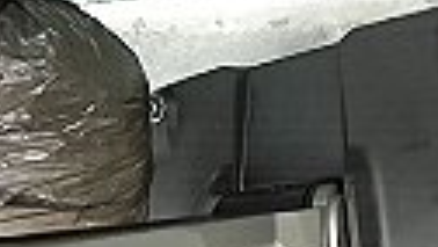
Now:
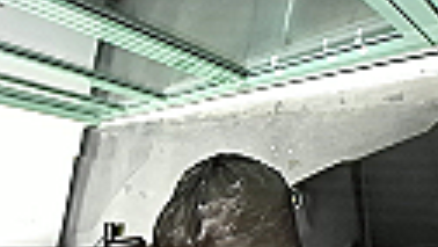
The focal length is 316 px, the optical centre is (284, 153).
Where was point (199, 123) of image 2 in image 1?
hidden
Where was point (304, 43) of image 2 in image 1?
out of view
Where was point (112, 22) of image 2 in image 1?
out of view
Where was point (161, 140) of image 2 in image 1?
out of view
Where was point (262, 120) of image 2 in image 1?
hidden
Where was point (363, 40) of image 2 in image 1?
out of view
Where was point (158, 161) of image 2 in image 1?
out of view
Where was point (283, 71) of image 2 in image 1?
out of view
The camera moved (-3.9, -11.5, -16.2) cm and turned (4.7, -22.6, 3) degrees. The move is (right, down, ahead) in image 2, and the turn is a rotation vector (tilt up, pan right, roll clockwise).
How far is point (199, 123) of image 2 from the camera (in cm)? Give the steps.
Same point in image 1: hidden, so can't triangulate
Depth ≈ 189.8 cm
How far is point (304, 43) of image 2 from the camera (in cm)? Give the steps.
Same point in image 1: out of view, so can't triangulate
Depth ≈ 108.5 cm
